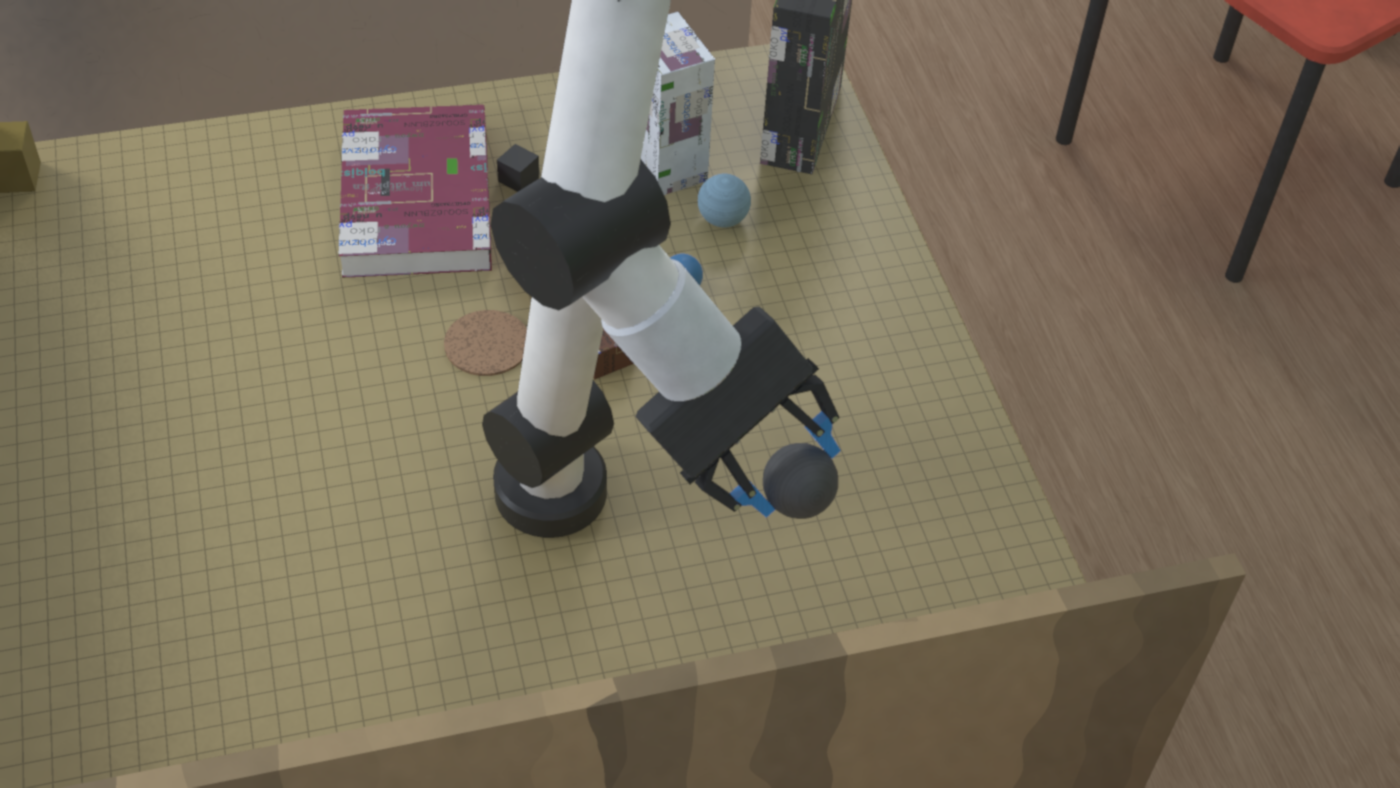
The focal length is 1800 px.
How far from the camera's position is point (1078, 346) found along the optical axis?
8.807ft

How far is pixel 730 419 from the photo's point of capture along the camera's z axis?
1271mm

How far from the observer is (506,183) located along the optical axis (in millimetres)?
1949

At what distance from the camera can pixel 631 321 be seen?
1.19 m

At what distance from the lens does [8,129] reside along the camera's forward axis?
1892 millimetres

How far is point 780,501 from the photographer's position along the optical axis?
4.330 ft

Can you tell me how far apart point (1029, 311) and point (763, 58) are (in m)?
0.80

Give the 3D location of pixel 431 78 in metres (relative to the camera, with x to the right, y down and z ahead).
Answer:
(-0.368, -0.432, 2.468)

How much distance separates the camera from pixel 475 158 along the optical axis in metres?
1.93

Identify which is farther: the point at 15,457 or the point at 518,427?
the point at 15,457

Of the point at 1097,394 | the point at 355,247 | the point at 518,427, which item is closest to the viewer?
the point at 518,427

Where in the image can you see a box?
(803, 80)

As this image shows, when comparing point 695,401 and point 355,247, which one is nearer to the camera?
point 695,401

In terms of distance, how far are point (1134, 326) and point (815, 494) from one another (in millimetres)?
1524

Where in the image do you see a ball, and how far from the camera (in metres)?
(724,200), 1.883 metres

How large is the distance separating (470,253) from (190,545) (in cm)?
42.2

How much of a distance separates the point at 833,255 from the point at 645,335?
73.7 centimetres

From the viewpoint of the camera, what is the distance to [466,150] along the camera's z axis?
1940 millimetres

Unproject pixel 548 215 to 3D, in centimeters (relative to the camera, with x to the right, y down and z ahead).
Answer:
(-9.5, -11.2, 112.6)
